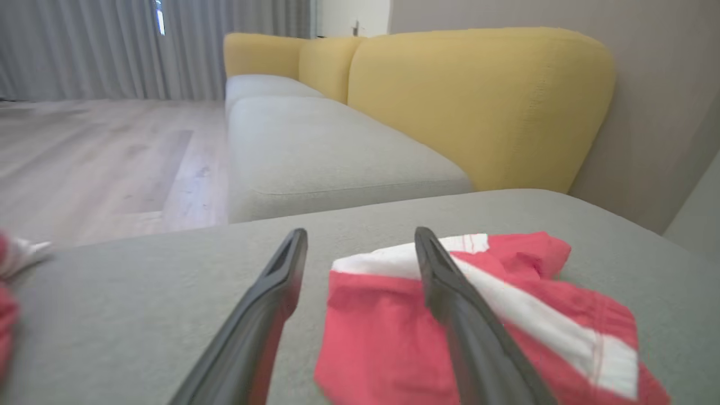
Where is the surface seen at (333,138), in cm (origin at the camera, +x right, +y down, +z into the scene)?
(-6.9, -19.8, 71.7)

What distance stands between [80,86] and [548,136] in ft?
12.635

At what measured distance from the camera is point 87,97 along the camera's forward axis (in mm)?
2589

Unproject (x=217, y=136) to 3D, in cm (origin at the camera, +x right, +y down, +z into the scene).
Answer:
(-99.0, -54.1, 189.5)

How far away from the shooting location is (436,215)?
38.7 cm

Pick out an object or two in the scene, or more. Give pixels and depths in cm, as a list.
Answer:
- garment (382, 327): 16.4 cm

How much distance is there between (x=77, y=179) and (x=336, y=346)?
163.1 centimetres

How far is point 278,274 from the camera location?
80mm

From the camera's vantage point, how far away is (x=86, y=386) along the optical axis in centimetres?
15.3

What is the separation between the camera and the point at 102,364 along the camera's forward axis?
0.165m

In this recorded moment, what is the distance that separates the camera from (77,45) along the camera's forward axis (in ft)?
7.841

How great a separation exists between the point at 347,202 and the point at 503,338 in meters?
0.496

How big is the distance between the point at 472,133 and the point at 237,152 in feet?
2.010

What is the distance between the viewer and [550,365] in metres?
0.116

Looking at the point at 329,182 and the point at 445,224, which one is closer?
the point at 445,224

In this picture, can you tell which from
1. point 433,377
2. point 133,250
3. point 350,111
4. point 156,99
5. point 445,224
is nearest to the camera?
point 433,377

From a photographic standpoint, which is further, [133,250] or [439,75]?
[439,75]

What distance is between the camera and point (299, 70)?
2410mm
